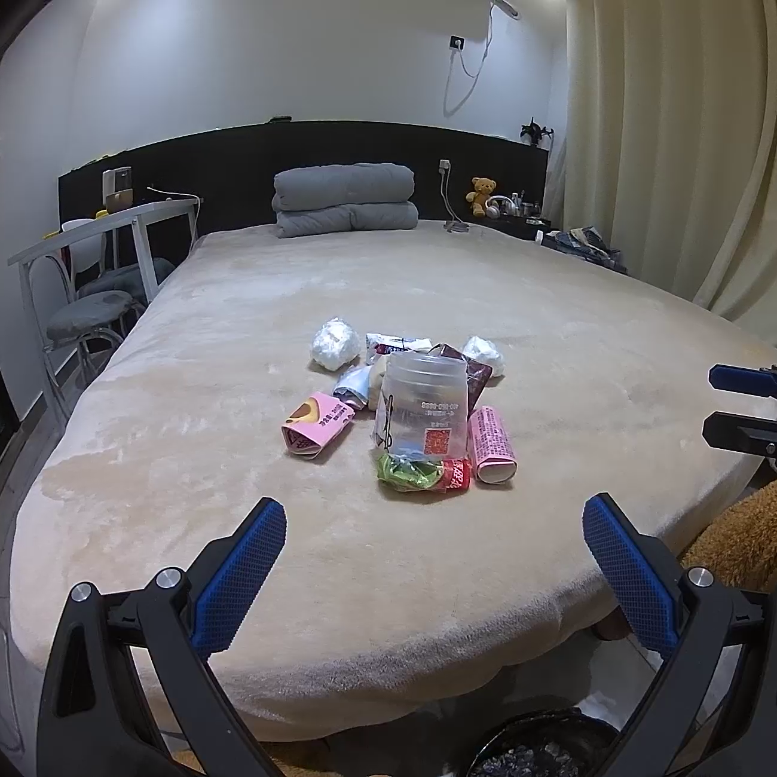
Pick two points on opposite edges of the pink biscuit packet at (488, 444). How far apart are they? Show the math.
Physical span ≈ 3.2 cm
Edge pixels: (469, 451), (508, 439)
Span in the image = sqrt((508 - 469)^2 + (451 - 439)^2) = 41 px
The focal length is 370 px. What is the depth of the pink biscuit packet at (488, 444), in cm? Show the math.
Distance from the camera = focal length * physical span / span in the image = 370 * 3.2 / 41 = 28.9 cm
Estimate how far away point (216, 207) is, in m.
1.444
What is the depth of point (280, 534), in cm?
10.5
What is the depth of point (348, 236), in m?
1.292
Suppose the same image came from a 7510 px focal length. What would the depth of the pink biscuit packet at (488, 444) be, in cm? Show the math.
Distance from the camera = focal length * physical span / span in the image = 7510 * 3.2 / 41 = 586.1 cm
